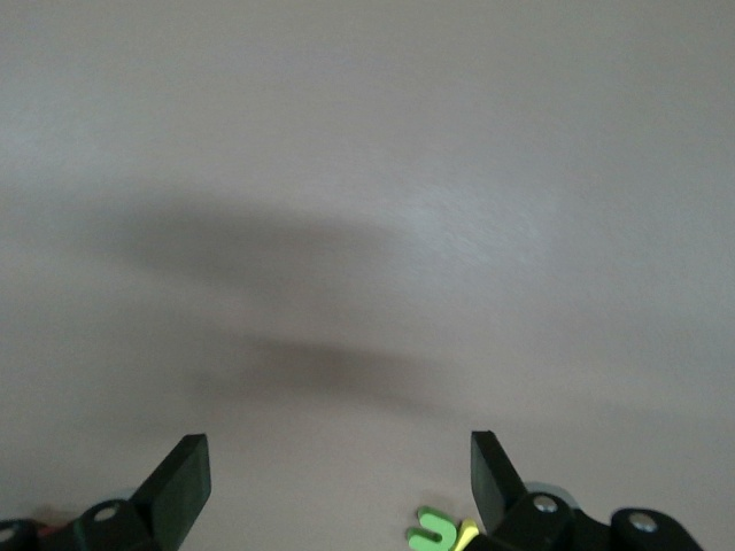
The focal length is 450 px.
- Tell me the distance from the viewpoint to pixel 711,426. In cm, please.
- Its depth is about 25.6 centimetres.
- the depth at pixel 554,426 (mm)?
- It's roughly 252 millimetres from the lens.
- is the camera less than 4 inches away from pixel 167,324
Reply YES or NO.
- NO.
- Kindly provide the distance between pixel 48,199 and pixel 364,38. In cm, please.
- My estimate is 18.4 centimetres.
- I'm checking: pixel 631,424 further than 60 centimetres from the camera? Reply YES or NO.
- NO.
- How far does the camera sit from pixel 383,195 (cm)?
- Depth: 23.6 centimetres.
